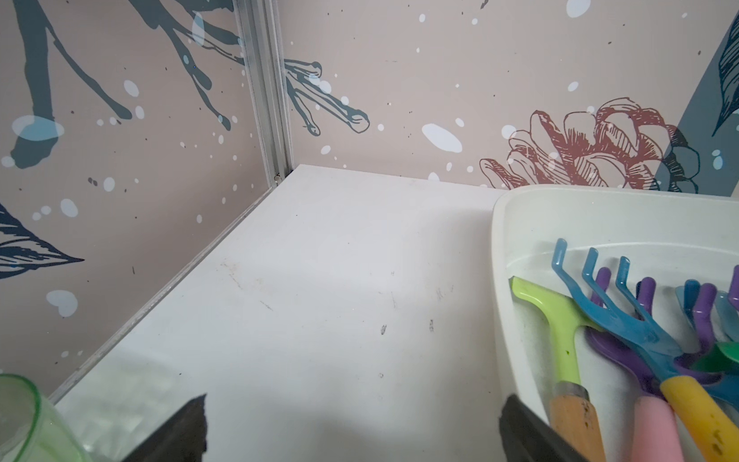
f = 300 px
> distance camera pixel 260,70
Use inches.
The depth is 17.2 in.
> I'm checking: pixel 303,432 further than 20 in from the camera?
No
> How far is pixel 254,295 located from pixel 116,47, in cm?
approx 25.2 cm
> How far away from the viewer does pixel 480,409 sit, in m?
It's 0.190 m away.
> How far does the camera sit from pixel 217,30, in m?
Roughly 0.380 m from the viewpoint.
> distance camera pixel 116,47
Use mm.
I'd say 270 mm.
